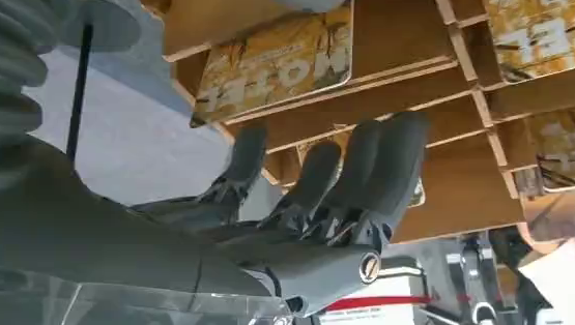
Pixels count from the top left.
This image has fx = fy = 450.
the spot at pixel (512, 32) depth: 5.2 inches
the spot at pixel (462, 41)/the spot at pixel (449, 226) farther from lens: the spot at pixel (449, 226)
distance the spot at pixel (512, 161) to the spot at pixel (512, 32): 2.9 inches
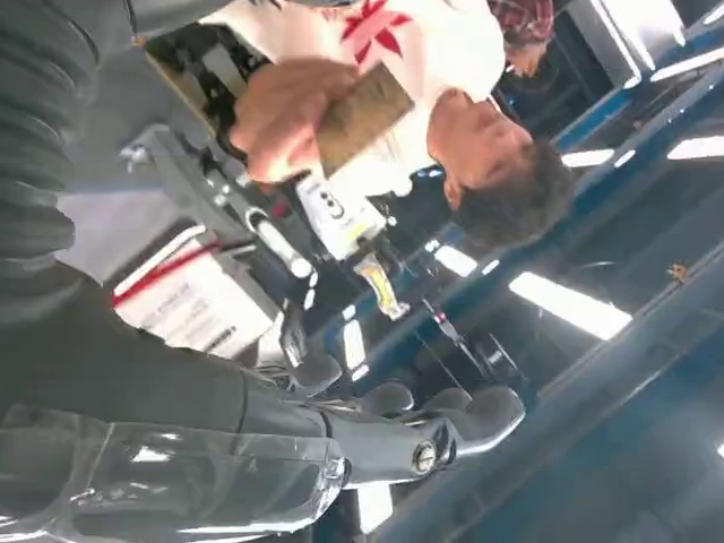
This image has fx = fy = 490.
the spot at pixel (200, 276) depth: 241.2 inches
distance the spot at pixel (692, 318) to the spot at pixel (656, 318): 6.6 inches
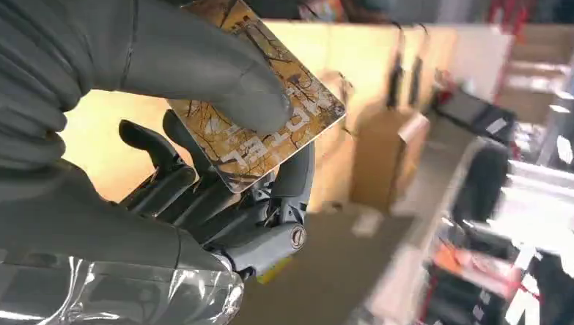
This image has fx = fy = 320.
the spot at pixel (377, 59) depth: 31.1 inches
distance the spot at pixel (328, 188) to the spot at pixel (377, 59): 13.5 inches
